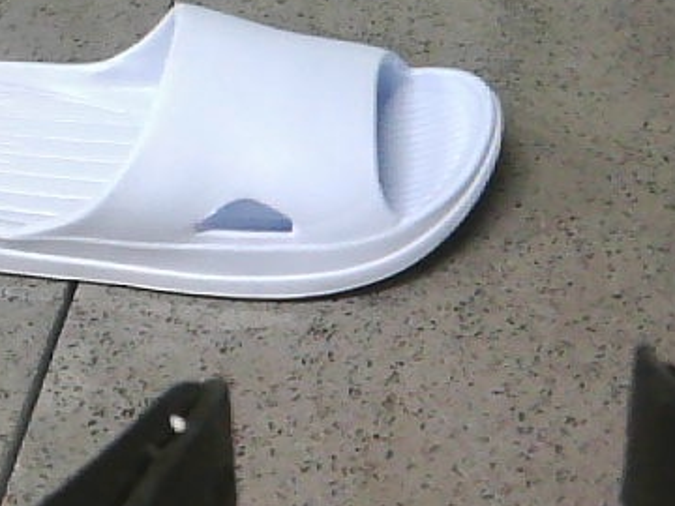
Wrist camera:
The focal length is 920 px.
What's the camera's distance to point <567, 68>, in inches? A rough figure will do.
Estimated at 16 in.

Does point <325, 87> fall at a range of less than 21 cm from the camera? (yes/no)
No.

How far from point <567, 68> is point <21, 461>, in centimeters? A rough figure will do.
Straight line: 26 cm.

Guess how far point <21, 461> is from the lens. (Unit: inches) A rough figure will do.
Close to 11 in.

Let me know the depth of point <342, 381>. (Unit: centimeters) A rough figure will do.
Depth: 30 cm.

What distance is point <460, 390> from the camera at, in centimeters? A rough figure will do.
Close to 29 cm.

